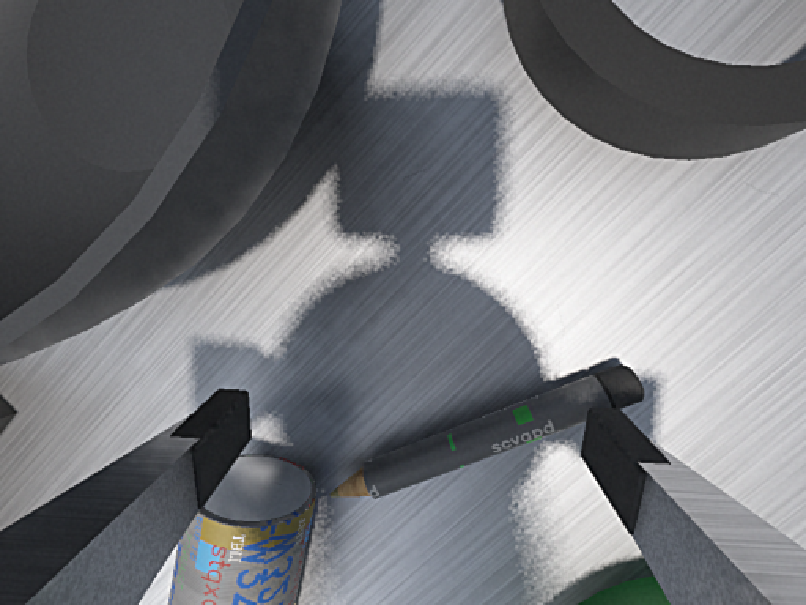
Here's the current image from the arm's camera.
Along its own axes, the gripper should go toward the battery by 38 mm left and 20 mm down.
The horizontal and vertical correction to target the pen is 21 mm right and 5 mm down.
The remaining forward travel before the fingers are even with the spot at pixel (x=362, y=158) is 30 mm.
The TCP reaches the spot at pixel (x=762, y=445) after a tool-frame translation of 93 mm right, 8 mm down and 7 mm forward.
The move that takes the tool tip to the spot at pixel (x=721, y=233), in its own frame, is 80 mm right, 47 mm up and 18 mm forward.
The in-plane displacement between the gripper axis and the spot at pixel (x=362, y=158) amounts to 16 mm left and 67 mm up.
